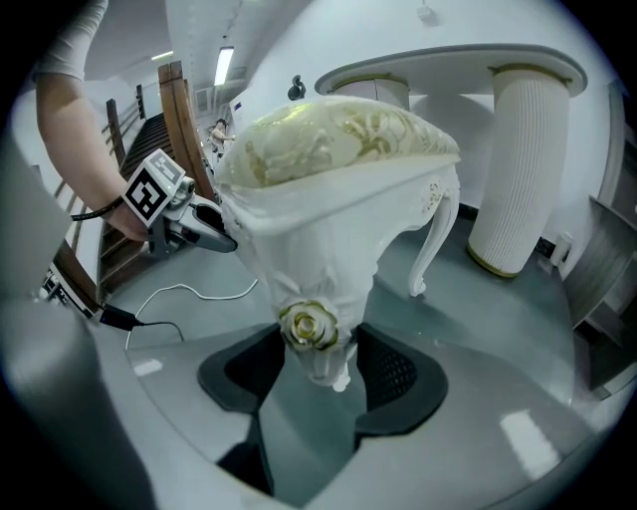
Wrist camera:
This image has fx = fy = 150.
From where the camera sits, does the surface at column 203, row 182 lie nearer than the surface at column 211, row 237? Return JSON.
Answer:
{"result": false}
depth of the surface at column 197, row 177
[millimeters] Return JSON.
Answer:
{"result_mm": 773}
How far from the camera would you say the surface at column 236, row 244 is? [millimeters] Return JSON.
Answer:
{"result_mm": 250}
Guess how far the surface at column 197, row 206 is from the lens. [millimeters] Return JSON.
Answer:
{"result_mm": 218}
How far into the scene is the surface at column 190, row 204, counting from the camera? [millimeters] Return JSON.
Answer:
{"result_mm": 203}
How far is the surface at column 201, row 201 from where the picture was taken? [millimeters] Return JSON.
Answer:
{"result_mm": 230}
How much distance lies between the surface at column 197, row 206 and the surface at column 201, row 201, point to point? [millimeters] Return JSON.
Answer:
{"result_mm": 18}
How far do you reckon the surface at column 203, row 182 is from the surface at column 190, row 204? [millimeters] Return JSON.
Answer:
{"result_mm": 917}
